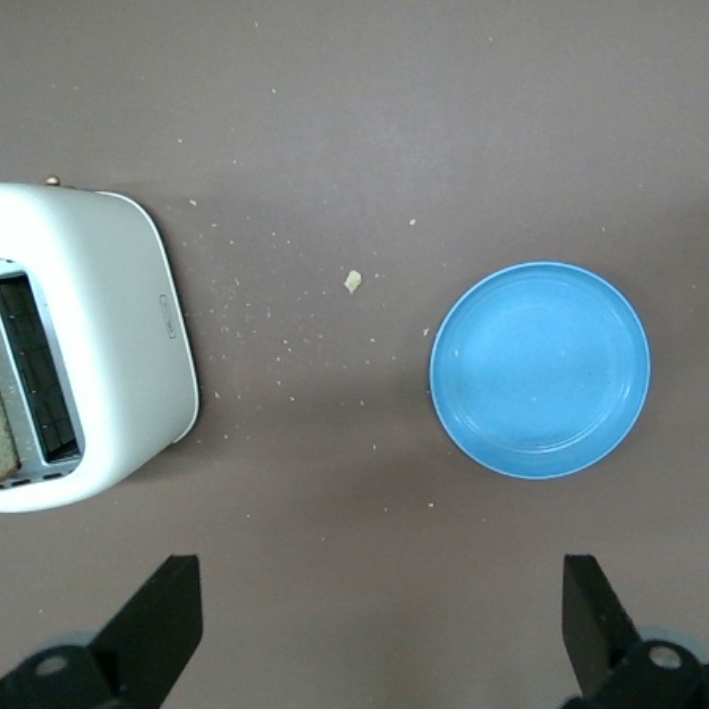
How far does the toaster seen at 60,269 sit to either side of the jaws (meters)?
left: 0.224
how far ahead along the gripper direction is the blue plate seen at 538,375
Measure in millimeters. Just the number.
404
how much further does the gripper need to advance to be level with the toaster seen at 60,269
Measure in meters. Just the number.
0.237
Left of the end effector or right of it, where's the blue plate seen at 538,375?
right
